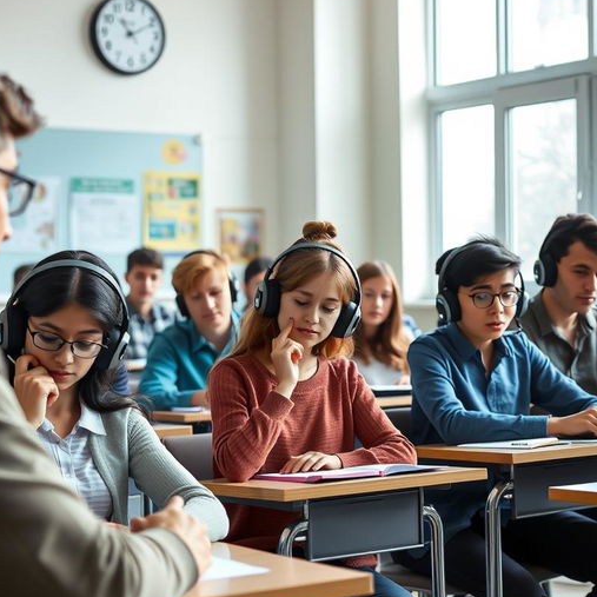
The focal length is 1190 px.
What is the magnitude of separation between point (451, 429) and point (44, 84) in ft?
14.7

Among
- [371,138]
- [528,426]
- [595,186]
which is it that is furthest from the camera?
[371,138]

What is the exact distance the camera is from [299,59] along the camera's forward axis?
7.68m

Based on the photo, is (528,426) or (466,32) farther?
(466,32)

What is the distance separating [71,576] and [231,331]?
12.5 feet

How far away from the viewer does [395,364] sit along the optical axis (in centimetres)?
512

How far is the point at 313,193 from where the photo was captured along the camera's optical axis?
7571mm

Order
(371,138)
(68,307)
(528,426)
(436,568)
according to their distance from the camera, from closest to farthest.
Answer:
(68,307)
(436,568)
(528,426)
(371,138)

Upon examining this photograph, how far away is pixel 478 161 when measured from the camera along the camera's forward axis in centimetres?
732

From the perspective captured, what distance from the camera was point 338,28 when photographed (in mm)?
7589

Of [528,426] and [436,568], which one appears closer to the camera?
[436,568]

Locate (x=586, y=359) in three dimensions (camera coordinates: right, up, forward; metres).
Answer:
(1.02, -0.22, 4.20)

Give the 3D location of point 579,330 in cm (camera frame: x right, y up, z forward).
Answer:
(100, -11, 421)

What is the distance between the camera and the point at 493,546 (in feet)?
9.68

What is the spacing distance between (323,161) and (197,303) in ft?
9.73

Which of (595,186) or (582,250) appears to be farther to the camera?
(595,186)

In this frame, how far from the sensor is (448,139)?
7537mm

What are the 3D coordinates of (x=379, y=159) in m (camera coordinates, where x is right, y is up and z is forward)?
(0.53, 0.90, 7.71)

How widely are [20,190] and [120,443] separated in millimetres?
1136

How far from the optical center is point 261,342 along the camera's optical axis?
9.86 ft

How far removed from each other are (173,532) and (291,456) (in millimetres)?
1596

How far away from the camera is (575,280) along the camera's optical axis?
4.13 m

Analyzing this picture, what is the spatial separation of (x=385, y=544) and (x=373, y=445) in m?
0.46
